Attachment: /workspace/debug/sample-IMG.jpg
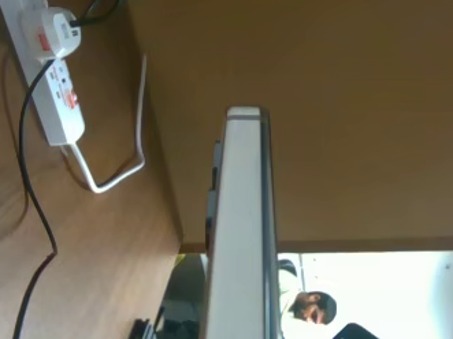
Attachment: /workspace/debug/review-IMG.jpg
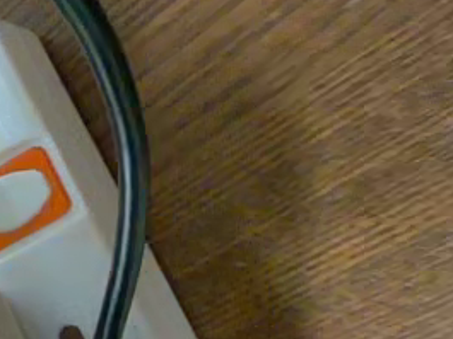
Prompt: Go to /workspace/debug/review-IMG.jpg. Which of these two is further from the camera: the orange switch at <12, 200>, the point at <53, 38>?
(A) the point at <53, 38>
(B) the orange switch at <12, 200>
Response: A

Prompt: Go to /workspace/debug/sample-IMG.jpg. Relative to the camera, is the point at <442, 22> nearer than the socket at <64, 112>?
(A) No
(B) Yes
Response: A

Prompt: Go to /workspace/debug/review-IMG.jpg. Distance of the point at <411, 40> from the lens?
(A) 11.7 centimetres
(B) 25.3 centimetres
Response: A

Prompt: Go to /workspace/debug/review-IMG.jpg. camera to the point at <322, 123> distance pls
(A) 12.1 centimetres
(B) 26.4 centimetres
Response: A

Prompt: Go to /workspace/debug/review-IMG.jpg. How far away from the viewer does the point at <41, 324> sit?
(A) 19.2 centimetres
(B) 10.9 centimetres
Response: B

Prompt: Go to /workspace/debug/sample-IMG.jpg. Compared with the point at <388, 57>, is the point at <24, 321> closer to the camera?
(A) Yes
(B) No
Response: A

